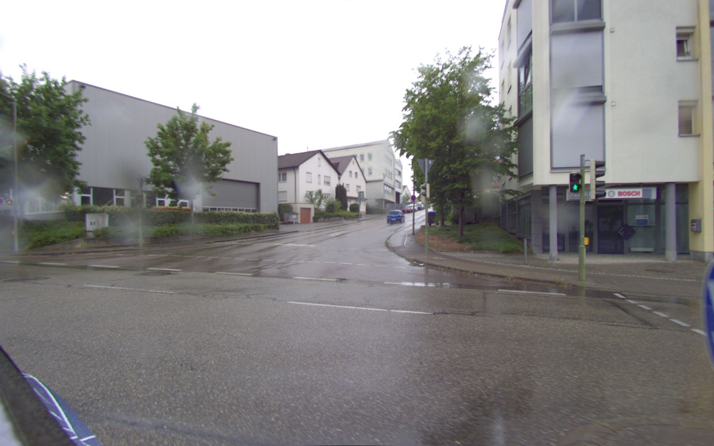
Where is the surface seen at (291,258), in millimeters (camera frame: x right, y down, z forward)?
(-2796, 1668, 17260)

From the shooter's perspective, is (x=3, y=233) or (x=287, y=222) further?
(x=287, y=222)

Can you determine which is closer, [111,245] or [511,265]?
[511,265]

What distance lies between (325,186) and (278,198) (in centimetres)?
1375

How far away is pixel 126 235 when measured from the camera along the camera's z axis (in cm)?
2242

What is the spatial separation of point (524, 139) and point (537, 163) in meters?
2.71

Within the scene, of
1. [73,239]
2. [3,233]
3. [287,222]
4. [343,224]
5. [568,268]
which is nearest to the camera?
[568,268]

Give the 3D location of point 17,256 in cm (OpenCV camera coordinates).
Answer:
(-1761, 177, 1956)

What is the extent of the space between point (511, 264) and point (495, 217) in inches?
646

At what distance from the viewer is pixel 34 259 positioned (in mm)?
18579

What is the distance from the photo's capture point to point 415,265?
15.2 m

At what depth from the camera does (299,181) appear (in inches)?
2124

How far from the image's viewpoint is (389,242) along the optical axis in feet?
76.5

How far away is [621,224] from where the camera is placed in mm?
16455

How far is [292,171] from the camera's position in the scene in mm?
54636

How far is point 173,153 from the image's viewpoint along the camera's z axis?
23.8 metres

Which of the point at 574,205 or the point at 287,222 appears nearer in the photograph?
the point at 574,205

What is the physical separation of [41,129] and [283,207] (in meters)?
35.4

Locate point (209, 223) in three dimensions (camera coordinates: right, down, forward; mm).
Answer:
(-10780, 140, 28285)

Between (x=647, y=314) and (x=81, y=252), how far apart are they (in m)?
28.2

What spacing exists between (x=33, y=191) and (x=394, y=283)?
79.8 ft

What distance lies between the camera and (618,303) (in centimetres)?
1627

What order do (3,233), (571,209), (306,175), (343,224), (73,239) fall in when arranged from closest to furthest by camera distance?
(571,209), (73,239), (3,233), (343,224), (306,175)
